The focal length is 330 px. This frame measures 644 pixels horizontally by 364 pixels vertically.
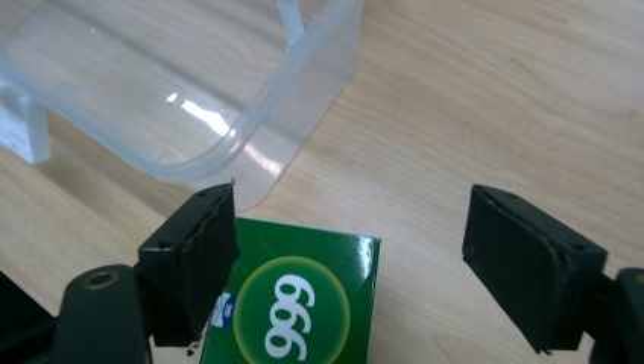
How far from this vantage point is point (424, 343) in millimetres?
212

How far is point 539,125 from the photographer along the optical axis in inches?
9.99

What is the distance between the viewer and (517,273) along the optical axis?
0.076 metres

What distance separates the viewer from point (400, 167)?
0.250 m

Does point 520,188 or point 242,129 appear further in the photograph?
point 520,188

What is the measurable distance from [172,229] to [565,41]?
1.111 ft

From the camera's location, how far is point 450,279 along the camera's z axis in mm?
223

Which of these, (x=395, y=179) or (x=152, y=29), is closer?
(x=395, y=179)

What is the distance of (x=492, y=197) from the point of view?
0.283ft

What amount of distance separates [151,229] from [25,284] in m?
0.097

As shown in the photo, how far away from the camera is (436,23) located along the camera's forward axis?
11.37 inches

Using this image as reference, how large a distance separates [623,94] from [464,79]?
0.121m

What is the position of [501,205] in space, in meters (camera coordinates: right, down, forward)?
(0.045, 0.006, 0.083)

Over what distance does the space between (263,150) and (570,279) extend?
0.558 feet

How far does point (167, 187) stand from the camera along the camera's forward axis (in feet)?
0.840

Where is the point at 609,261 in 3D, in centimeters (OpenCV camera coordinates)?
(19.4, 5.4, 22.0)

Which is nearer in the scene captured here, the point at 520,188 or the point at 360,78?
the point at 520,188

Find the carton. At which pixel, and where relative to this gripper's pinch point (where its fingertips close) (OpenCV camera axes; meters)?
(293, 298), offset (-0.022, 0.048, 0.041)
